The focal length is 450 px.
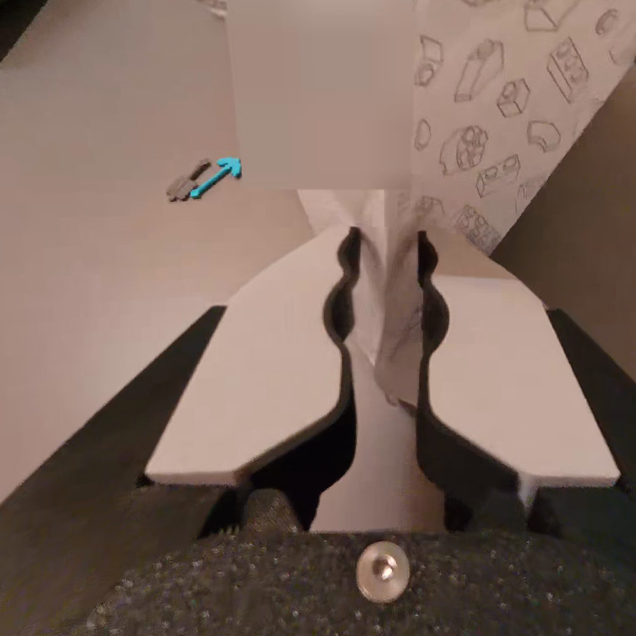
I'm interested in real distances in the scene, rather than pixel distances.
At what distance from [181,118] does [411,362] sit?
8.95 inches

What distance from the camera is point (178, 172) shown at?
279 mm

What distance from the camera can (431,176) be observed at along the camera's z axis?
0.101m

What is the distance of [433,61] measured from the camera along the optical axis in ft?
0.267

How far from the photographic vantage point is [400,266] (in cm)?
12.3

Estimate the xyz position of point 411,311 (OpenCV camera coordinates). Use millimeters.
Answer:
(32, -3, 144)

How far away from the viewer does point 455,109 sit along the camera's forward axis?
0.088 meters

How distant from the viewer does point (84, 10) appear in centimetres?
38.6

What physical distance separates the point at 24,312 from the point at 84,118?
0.146 meters

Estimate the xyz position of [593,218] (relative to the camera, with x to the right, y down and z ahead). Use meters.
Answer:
(0.138, -0.050, 0.196)

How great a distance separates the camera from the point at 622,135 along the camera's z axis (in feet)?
0.684

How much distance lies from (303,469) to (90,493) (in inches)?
1.10

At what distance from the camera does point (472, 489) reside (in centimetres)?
7.0

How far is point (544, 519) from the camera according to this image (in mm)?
60

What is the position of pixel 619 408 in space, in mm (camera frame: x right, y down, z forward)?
(50, 15, 68)
